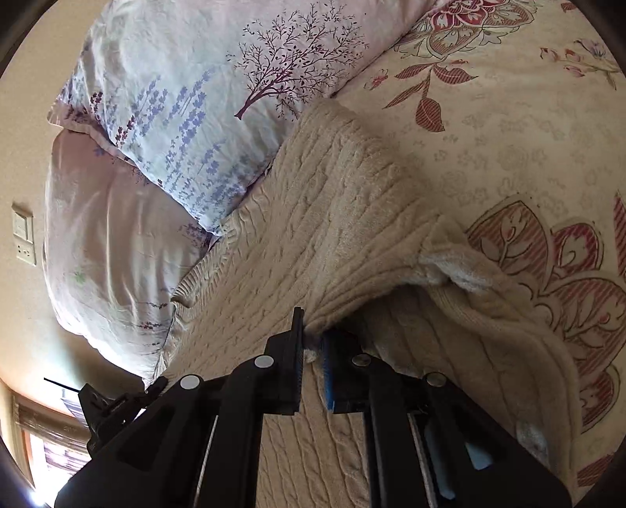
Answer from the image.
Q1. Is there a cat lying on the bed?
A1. No, there's no cat in view.

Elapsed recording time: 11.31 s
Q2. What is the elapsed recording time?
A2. 11.31 s

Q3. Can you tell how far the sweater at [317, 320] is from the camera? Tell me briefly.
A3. I'd estimate 10.4 centimeters.

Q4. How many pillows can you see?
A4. Two.

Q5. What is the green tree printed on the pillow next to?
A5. The tree is dark red, not green; it's beside purple flowers.

